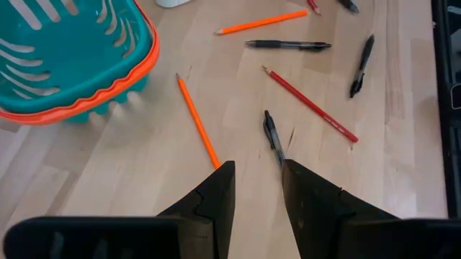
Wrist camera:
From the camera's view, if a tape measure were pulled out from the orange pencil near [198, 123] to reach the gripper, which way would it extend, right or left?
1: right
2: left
1: right
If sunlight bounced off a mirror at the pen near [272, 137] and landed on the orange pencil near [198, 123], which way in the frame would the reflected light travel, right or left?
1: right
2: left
2: left
